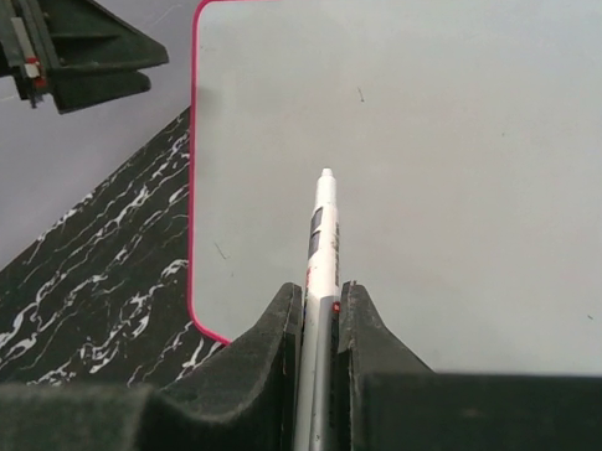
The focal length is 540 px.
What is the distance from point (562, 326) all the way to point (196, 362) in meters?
0.346

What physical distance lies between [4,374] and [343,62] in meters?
0.508

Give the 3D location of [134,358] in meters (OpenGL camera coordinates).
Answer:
(-0.165, -0.134, -0.553)

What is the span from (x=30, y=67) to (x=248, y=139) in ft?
0.508

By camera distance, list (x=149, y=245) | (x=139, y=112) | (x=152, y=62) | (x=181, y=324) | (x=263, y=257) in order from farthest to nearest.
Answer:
(x=139, y=112)
(x=149, y=245)
(x=181, y=324)
(x=263, y=257)
(x=152, y=62)

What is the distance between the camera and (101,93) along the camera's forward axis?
46.9 centimetres

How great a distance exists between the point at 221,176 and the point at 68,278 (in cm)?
32.0

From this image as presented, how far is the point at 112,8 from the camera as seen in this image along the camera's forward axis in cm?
77.8

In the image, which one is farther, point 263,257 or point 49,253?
point 49,253

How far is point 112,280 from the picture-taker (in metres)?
0.645

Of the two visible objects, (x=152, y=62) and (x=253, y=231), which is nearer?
(x=152, y=62)

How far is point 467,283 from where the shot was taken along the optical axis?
317 millimetres

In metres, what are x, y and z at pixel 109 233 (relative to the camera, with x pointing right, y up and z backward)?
(-0.241, -0.011, -0.708)

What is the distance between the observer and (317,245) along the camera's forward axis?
16.2cm

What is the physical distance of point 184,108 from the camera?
2.795 feet

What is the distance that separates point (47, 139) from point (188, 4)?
0.959 ft

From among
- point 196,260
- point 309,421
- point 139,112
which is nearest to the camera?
point 309,421

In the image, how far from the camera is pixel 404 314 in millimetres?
351

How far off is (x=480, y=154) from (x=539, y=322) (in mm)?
102

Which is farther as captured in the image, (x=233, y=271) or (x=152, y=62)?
(x=233, y=271)

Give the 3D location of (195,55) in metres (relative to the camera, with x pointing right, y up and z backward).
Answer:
(-0.088, 0.144, -0.468)

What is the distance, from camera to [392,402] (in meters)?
0.033

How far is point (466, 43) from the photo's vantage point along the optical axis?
29.8 cm
